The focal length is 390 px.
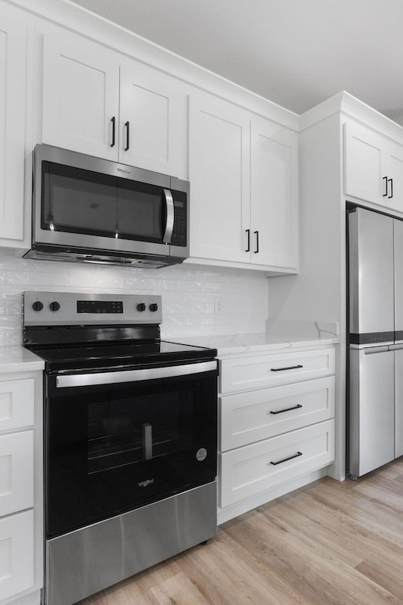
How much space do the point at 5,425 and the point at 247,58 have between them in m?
2.36

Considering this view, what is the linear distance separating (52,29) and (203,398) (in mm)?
1813

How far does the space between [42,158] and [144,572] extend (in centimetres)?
181

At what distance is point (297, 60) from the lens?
7.76 feet

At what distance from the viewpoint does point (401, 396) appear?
9.05 ft

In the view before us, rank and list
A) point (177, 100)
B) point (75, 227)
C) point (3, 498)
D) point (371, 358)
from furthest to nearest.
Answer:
point (371, 358) → point (177, 100) → point (75, 227) → point (3, 498)

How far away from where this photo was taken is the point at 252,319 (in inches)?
114

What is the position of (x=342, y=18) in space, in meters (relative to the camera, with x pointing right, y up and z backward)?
(0.74, 1.50, -2.04)

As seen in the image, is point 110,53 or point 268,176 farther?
point 268,176

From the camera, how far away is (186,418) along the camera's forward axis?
173 cm

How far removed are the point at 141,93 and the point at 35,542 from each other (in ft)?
6.75

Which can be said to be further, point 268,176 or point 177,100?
point 268,176

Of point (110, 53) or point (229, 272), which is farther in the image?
point (229, 272)

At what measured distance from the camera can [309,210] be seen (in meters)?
2.70

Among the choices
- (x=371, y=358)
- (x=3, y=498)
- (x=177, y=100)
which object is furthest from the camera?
(x=371, y=358)

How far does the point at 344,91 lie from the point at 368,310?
1392 millimetres

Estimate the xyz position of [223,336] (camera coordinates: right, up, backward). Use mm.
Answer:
(147, -229, -2617)

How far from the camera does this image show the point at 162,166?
2064 millimetres

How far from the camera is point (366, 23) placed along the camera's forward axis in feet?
6.83

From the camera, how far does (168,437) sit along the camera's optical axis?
1.66 m

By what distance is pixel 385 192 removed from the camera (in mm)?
2793

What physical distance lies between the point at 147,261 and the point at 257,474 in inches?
50.6

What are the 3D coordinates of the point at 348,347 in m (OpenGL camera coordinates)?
(0.96, -0.30, -2.52)
